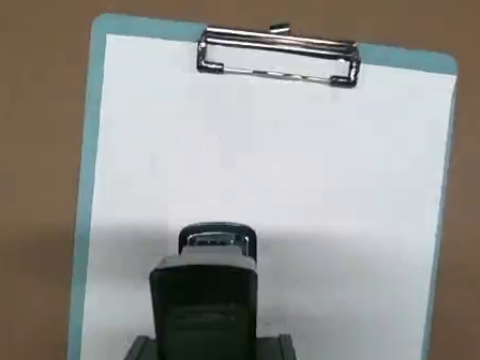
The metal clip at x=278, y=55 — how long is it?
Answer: The overall length of the metal clip at x=278, y=55 works out to 9.6 centimetres.
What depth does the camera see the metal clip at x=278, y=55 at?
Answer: Measured from the camera, the metal clip at x=278, y=55 is 24.4 centimetres away.
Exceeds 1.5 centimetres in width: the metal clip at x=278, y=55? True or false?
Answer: true
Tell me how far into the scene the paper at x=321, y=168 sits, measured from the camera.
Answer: Looking through the camera, the paper at x=321, y=168 is about 25.0 centimetres away.
